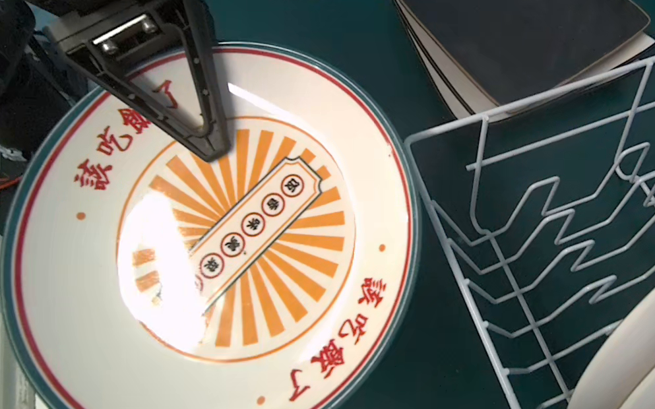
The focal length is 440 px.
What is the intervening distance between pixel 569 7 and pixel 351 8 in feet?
0.798

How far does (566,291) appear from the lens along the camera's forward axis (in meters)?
0.328

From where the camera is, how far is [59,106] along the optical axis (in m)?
0.473

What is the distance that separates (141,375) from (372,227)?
127mm

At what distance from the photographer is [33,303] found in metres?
0.252

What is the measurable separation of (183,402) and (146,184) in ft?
0.347

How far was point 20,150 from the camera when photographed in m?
0.475

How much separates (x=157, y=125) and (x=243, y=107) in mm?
42

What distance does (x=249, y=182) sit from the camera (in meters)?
0.259

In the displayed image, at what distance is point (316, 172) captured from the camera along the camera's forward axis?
25.4 cm

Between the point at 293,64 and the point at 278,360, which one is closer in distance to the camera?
the point at 278,360

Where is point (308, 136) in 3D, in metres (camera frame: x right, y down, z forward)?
(-0.008, -0.035, 0.256)

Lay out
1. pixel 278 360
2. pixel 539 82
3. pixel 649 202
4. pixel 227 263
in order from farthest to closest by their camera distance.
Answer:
pixel 539 82 → pixel 649 202 → pixel 227 263 → pixel 278 360

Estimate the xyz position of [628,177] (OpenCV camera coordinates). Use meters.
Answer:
(0.276, -0.024, 0.356)

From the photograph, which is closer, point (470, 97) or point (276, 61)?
point (276, 61)

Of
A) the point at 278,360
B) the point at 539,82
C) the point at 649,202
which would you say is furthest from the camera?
the point at 539,82

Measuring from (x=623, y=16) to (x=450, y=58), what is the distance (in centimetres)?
18.9

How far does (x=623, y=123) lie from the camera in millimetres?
384

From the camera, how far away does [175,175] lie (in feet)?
0.869

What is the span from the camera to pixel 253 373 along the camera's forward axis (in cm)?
23.1

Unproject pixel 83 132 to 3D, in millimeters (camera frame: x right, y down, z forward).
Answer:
(-117, -34, 263)

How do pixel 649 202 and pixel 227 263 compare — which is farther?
pixel 649 202

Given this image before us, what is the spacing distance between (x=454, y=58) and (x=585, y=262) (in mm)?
217
